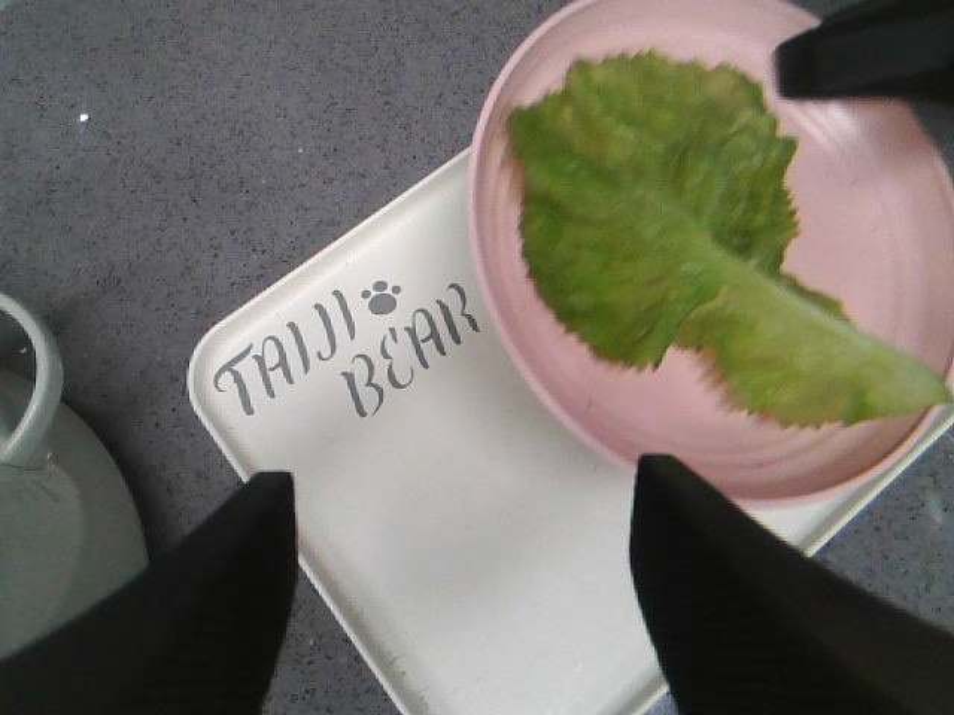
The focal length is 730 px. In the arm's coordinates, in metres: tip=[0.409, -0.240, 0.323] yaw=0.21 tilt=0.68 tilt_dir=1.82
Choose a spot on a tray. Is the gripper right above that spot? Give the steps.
Tray: pixel (465, 529)
Going straight down, the gripper lands at: (463, 540)
Offset right in the image ≈ 0.001 m
Offset up in the image ≈ 0.005 m
Image right, in the arm's axes = (cos(yaw), sin(yaw)) = (cos(0.21), sin(0.21)) = (0.978, 0.208)
Image up, in the arm's axes = (-sin(yaw), cos(yaw)) = (-0.208, 0.978)
Move = offset right · image right + offset up · image up = 0.001 · (0.978, 0.208) + 0.005 · (-0.208, 0.978) = (0.000, 0.005) m
Target = tip + move = (0.409, -0.240) + (0.000, 0.005) = (0.409, -0.235) m
Length of the move = √(0.000² + 0.005²) = 0.005 m
Lined up (within 0.02 m)? 0.005 < 0.02, so yes
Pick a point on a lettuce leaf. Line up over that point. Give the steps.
Lettuce leaf: pixel (661, 222)
Going straight down, the gripper lands at: (463, 540)
Offset right in the image ≈ 0.071 m
Offset up in the image ≈ 0.108 m
Image right, in the arm's axes = (cos(yaw), sin(yaw)) = (cos(0.21), sin(0.21)) = (0.978, 0.208)
Image up, in the arm's axes = (-sin(yaw), cos(yaw)) = (-0.208, 0.978)
Move = offset right · image right + offset up · image up = 0.071 · (0.978, 0.208) + 0.108 · (-0.208, 0.978) = (0.047, 0.120) m
Target = tip + move = (0.409, -0.240) + (0.047, 0.120) = (0.456, -0.120) m
Length of the move = √(0.047² + 0.120²) = 0.129 m
Already lined up (within 0.02 m)? 0.129 ≥ 0.02, so no
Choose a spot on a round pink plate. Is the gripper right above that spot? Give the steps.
Round pink plate: pixel (869, 182)
Going straight down, the gripper lands at: (463, 540)
Offset right in the image ≈ 0.166 m
Offset up in the image ≈ 0.140 m
Image right, in the arm's axes = (cos(yaw), sin(yaw)) = (cos(0.21), sin(0.21)) = (0.978, 0.208)
Image up, in the arm's axes = (-sin(yaw), cos(yaw)) = (-0.208, 0.978)
Move = offset right · image right + offset up · image up = 0.166 · (0.978, 0.208) + 0.140 · (-0.208, 0.978) = (0.133, 0.171) m
Target = tip + move = (0.409, -0.240) + (0.133, 0.171) = (0.542, -0.069) m
Length of the move = √(0.133² + 0.171²) = 0.217 m
Lined up (within 0.02 m)? 0.217 ≥ 0.02, so no
